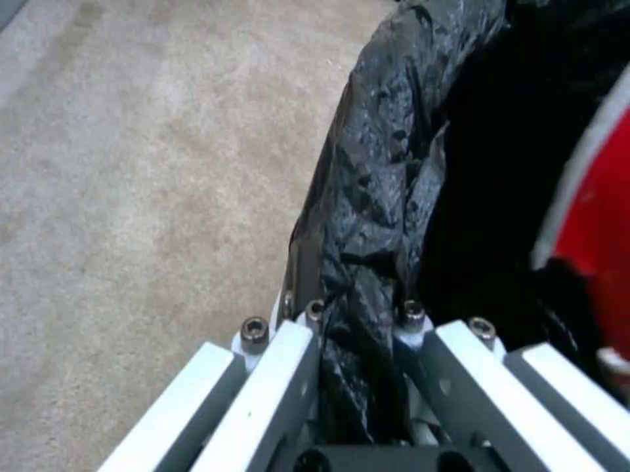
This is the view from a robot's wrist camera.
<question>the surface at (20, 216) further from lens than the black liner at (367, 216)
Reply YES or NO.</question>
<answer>YES</answer>
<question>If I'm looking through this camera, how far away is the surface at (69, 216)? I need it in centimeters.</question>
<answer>43.9</answer>
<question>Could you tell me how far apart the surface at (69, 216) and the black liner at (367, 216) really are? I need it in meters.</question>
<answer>0.490</answer>
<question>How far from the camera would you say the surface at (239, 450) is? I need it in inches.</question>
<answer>2.4</answer>
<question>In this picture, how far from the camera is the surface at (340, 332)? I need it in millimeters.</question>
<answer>97</answer>
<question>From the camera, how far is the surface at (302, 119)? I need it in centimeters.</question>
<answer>70.0</answer>
